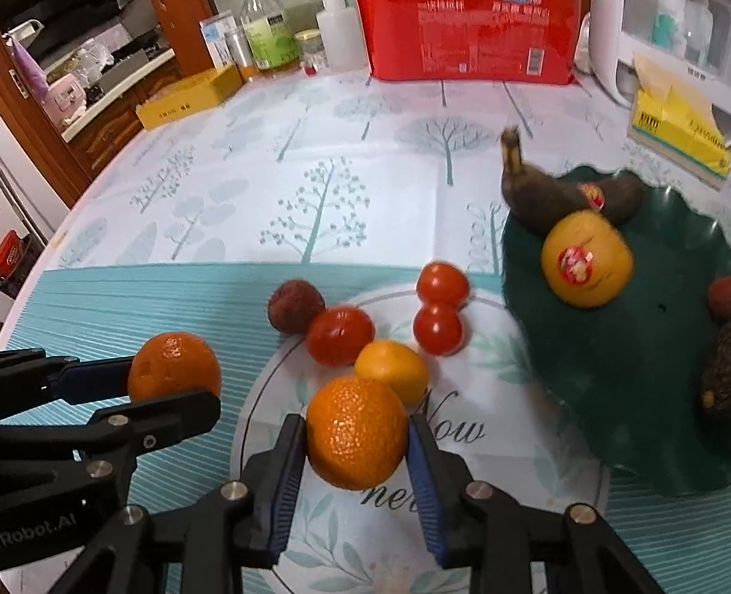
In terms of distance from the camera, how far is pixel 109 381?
0.124m

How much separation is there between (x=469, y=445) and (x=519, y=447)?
2.6cm

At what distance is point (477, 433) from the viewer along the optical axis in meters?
0.159

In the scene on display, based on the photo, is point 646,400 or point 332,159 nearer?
point 646,400

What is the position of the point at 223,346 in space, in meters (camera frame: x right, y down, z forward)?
(-0.091, 0.031, 0.211)

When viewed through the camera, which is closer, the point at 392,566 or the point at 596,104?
the point at 392,566

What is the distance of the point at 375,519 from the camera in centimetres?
14.2

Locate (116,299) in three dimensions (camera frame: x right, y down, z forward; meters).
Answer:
(-0.220, -0.003, 0.258)

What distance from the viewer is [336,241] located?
9.73 inches

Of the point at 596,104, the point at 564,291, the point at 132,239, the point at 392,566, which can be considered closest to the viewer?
the point at 392,566

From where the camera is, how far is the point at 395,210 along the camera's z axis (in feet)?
0.841

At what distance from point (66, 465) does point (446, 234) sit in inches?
9.30

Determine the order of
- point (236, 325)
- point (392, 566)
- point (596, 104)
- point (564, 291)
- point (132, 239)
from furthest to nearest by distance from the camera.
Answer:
point (596, 104)
point (132, 239)
point (236, 325)
point (564, 291)
point (392, 566)

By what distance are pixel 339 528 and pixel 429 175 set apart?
258 millimetres

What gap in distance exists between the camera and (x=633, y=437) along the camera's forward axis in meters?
0.128

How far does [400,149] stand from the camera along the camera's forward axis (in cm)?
30.5

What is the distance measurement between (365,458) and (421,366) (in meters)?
0.073

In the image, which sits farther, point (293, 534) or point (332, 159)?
point (332, 159)

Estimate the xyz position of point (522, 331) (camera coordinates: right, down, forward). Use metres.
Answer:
(0.076, 0.015, 0.157)

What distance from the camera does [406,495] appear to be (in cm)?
14.7

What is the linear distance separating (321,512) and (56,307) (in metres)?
0.356

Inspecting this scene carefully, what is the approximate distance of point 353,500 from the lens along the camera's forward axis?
149 mm

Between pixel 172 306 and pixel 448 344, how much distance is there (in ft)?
0.655
